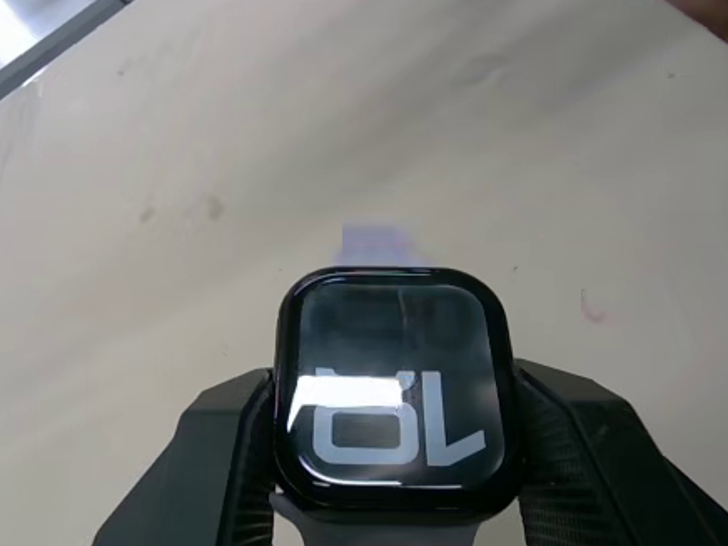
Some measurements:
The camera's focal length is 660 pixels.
How wide is the pale screen, so I know how far to open the claw in meters? Number only.
Answer:
0.027
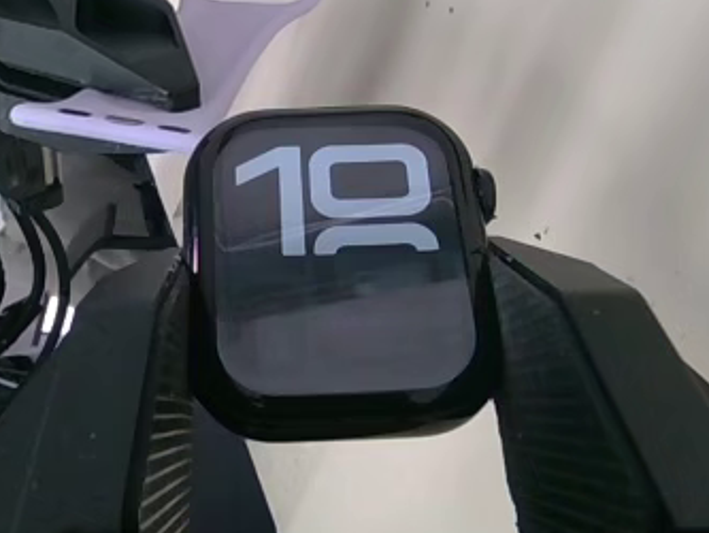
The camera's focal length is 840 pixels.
How wide is the watch, so I know how far to open the claw in meters? Number only.
Answer:
0.033
